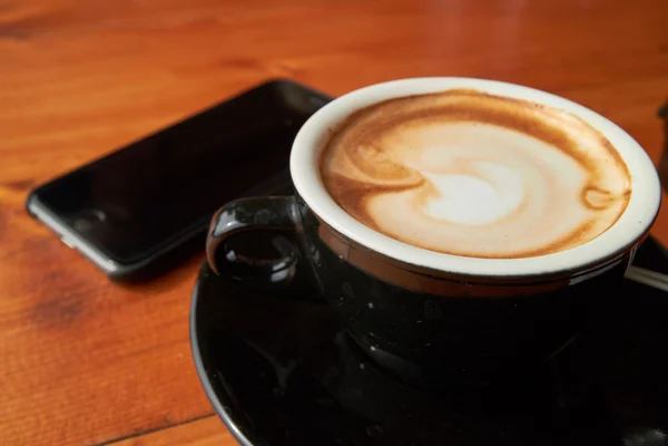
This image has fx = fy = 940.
Checking: how far is the black ceramic cup at <441, 285> from my camera right now?
Options: 53mm | 227mm | 110mm | 469mm
227mm
What's the physical length of the coffee cup at <460, 219>?
Options: 67mm | 120mm
120mm
Can I get the width of the black ceramic cup at <441, 285>?
Options: 106mm | 62mm
106mm
Find the distance between the coffee cup at <460, 219> and the camera.
Options: 489mm | 255mm
255mm
gripper aperture needed for the cup handle?
Options: 112mm | 13mm | 27mm | 55mm
27mm
When you look at this photo, can you tell me which of the two, the smartphone or the cup handle, is positioned farther away from the camera that took it?
Options: the smartphone | the cup handle
the smartphone
What's the grasp width for the coffee cup at <460, 219>?
Options: 247mm | 117mm | 170mm | 80mm
80mm
